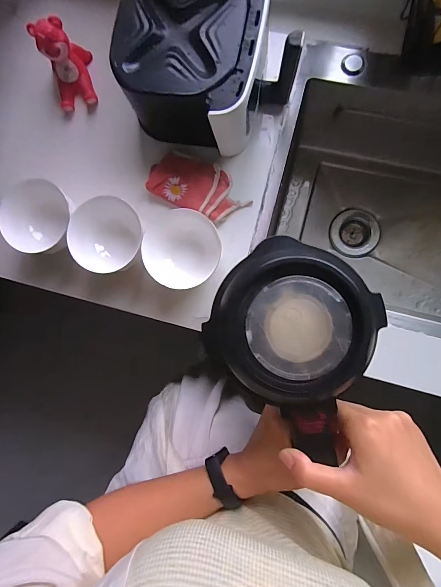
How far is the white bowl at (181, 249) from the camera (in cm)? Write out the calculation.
Opposite edges: (181, 208), (181, 290)
Physical span ≈ 13.2 cm
Span in the image = 290 − 208 = 82 px
Focal length ≈ 320 px
Distance = focal length × physical span / span in the image = 320 × 13.2 / 82 = 51.5 cm
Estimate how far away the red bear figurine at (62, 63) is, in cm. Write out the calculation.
Opposite edges: (48, 16), (90, 111)
Physical span ≈ 17.9 cm
Span in the image = √((90 − 48)² + (111 − 16)²) = 104 px
Distance = focal length × physical span / span in the image = 320 × 17.9 / 104 = 55.1 cm
